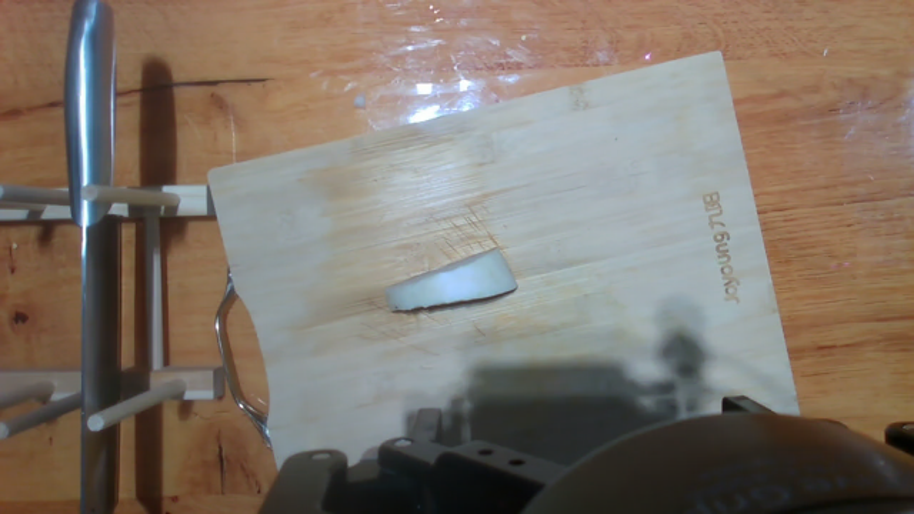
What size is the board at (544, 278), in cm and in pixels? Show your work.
True span: about 32.2 cm
Edges: (261, 342), (760, 230)
Apparent span = sqrt((760 - 261)^2 + (342 - 230)^2) = 511 px
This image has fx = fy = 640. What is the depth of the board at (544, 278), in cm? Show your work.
Depth = focal length * true span / apparent span = 640 * 32.2 / 511 = 40.3 cm
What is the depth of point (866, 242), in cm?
42.3
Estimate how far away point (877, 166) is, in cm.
42.3
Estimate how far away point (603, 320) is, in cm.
40.7
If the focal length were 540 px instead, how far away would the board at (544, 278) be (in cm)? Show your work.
Depth = focal length * true span / apparent span = 540 * 32.2 / 511 = 34.0 cm
